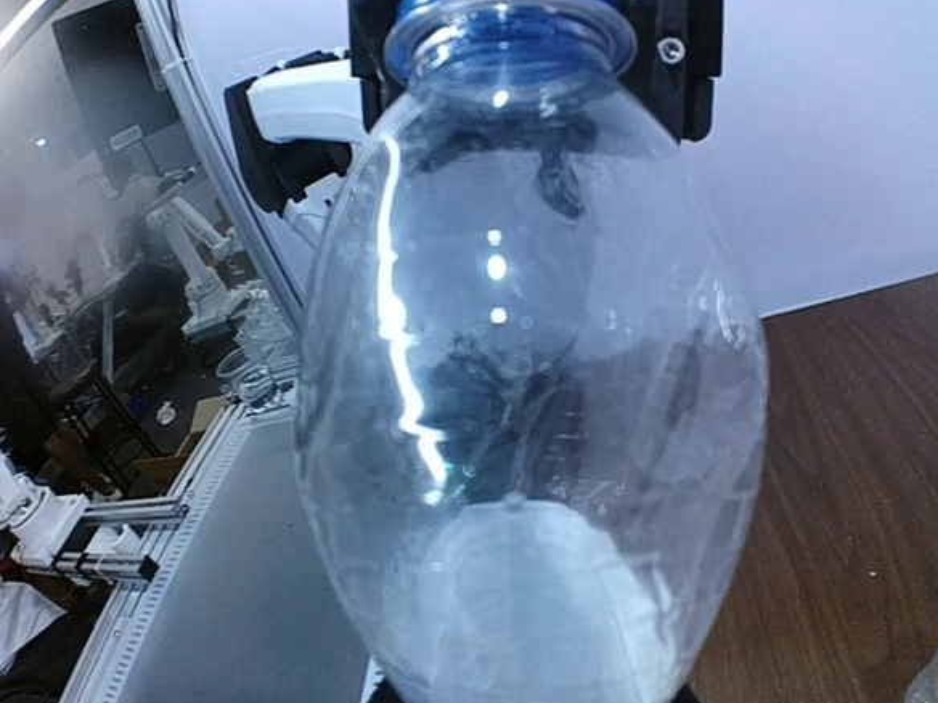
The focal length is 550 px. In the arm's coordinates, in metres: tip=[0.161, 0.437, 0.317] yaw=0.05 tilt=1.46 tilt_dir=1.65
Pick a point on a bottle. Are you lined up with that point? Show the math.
Bottle: pixel (534, 377)
Going straight down, the gripper lands at: (530, 630)
Gap right in the image ≈ 0.019 m
Gap up in the image ≈ -0.007 m (as if seen from straight overhead; perspective puts the point's pixel above the landing spot)
Image right, in the arm's axes = (cos(yaw), sin(yaw)) = (cos(0.05), sin(0.05)) = (0.999, 0.050)
Image up, in the arm's axes = (-sin(yaw), cos(yaw)) = (-0.050, 0.999)
Move = gap right × image right + gap up × image up = 0.019 × (0.999, 0.050) + (-0.007) × (-0.050, 0.999) = (0.019, -0.006) m
Target = tip + move = (0.161, 0.437) + (0.019, -0.006) = (0.180, 0.431) m
Distance to move = √(0.019² + (-0.006)²) = 0.01992 m
Lined up (within 0.02 m)? 0.01992 < 0.02, so yes
